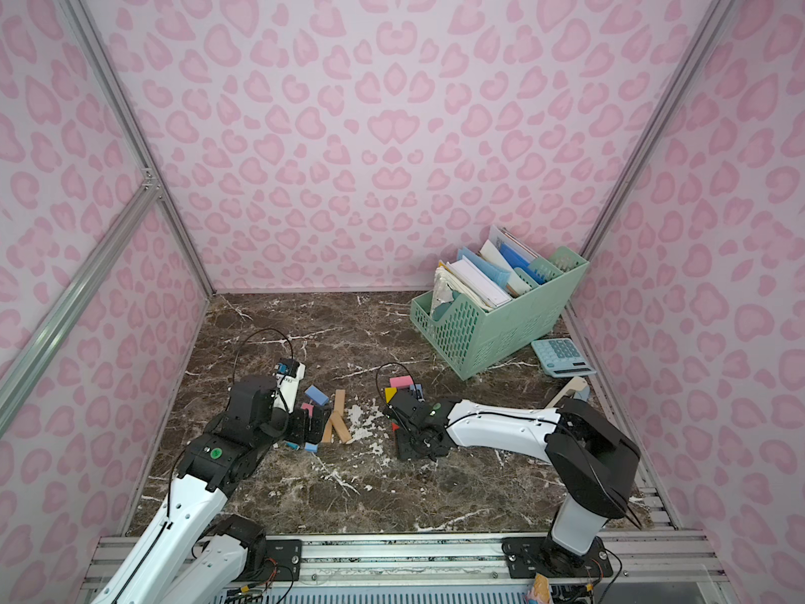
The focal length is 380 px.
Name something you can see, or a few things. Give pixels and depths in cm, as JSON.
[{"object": "upright wooden block", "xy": [340, 393], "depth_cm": 98.6}, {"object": "green plastic file basket", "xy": [472, 340], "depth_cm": 89.6}, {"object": "white papers stack", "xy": [453, 276], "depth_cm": 89.7}, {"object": "blue folder", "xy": [515, 258], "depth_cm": 99.5}]
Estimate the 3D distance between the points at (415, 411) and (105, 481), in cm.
68.1
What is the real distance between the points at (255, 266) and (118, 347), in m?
0.471
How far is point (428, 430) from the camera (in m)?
0.649
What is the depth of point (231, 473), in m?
0.509
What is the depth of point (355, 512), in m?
0.814
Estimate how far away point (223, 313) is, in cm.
119.1
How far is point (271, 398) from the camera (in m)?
0.580
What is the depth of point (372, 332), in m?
1.131
